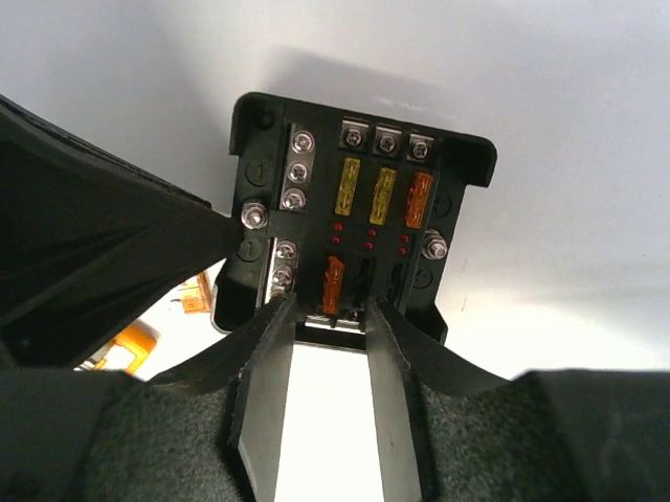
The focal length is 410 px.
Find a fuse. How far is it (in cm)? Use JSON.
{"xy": [387, 175], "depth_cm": 13.8}
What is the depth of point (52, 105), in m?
0.155
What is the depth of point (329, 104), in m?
0.160
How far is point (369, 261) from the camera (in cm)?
15.3
